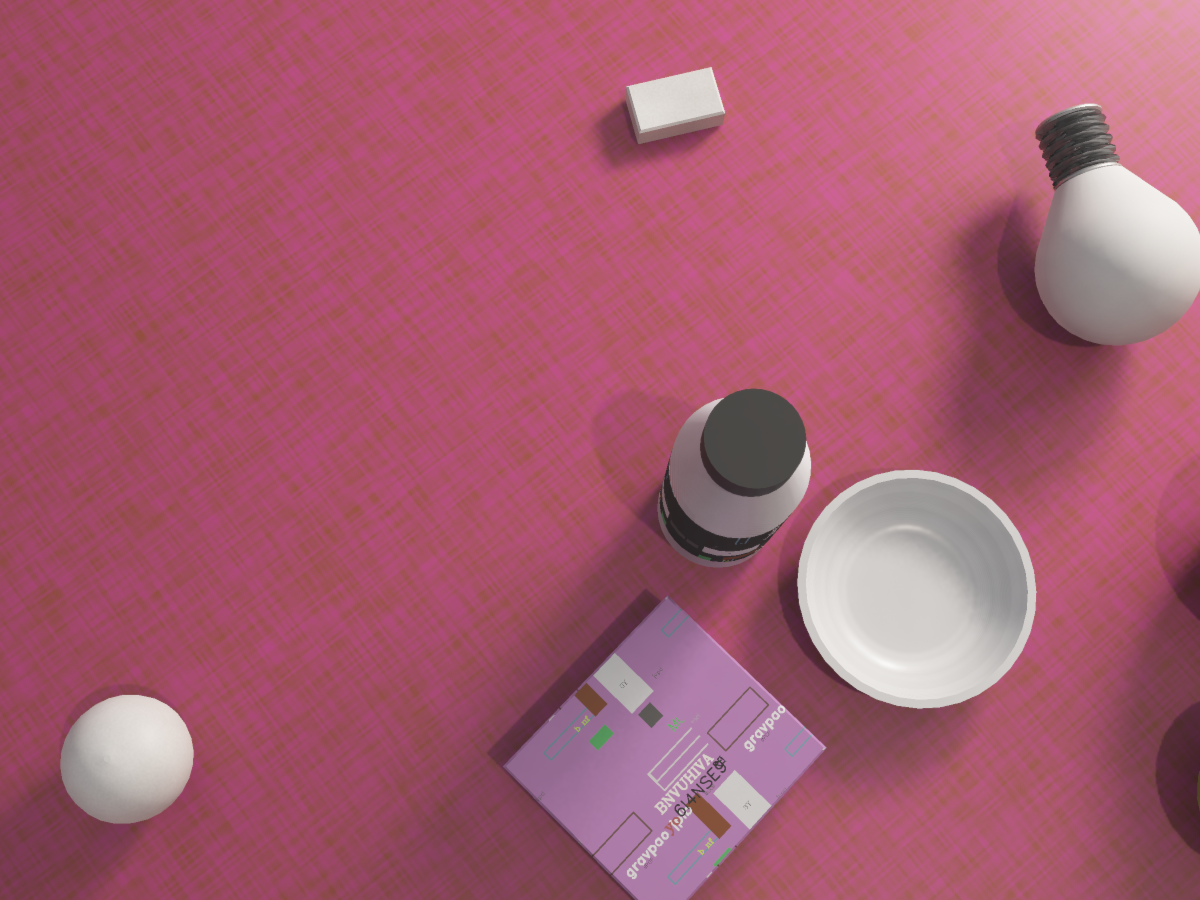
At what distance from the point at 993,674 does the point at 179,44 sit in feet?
1.296

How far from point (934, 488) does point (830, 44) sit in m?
0.188

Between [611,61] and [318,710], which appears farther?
[611,61]

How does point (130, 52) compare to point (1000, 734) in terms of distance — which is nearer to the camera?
point (1000, 734)

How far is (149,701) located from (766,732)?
21.0cm

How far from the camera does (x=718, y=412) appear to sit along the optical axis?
40.6cm

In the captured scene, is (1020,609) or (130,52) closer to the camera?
(1020,609)

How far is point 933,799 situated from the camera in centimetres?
49.4

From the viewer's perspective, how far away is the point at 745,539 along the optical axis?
44.8cm

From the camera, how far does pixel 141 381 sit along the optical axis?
52.3 cm

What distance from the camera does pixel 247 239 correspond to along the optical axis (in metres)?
0.536

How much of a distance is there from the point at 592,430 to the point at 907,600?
13.2 centimetres

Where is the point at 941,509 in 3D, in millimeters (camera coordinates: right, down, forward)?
(125, 22, 508)

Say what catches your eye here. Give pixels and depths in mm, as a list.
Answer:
- bottle [733, 477]: 402 mm
- bowl [916, 589]: 506 mm

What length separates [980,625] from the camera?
50.2 centimetres

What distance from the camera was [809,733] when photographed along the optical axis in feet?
1.554

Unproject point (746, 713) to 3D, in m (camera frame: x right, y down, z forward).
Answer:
(0.050, 0.090, 0.475)

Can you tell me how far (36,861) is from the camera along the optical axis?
0.484m
